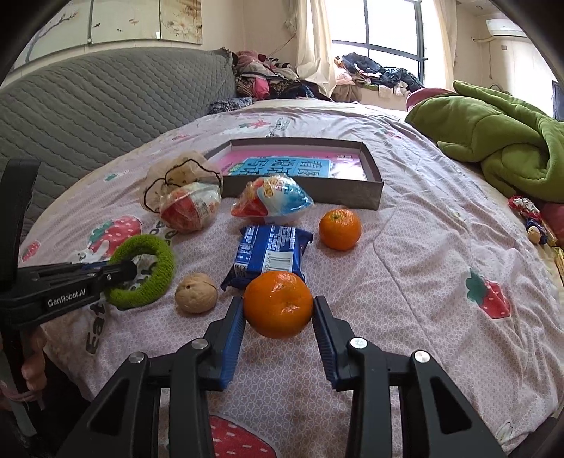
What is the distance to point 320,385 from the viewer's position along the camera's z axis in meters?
0.113

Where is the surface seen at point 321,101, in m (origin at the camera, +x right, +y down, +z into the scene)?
(0.321, -1.125, 1.391)

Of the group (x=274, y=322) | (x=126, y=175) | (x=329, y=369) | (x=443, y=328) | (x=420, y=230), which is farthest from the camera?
(x=126, y=175)

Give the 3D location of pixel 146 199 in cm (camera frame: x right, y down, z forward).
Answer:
(-17.2, -6.0, 23.7)

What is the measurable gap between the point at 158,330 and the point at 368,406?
155 mm

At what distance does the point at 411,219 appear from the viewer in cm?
23.4

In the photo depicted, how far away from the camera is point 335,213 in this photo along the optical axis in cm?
19.8

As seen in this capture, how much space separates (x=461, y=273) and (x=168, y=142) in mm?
827

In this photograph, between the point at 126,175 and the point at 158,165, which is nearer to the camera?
the point at 158,165

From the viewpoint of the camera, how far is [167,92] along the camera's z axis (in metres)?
0.832

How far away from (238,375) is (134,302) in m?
0.110

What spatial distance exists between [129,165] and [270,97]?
1650mm

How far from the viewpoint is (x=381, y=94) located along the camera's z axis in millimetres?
2057

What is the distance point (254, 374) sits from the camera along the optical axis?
0.394ft

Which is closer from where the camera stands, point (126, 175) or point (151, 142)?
point (126, 175)

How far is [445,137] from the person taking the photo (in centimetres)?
51.5

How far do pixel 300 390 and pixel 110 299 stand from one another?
0.174 metres

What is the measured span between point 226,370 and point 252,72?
2.245 m

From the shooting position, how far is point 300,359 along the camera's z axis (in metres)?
0.129

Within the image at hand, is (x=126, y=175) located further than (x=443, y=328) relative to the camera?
Yes

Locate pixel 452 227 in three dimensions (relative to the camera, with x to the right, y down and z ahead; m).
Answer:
(0.230, -0.026, 0.220)

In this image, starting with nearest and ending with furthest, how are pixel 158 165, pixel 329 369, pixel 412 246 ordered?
pixel 329 369 → pixel 412 246 → pixel 158 165

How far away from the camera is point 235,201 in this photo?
0.283m
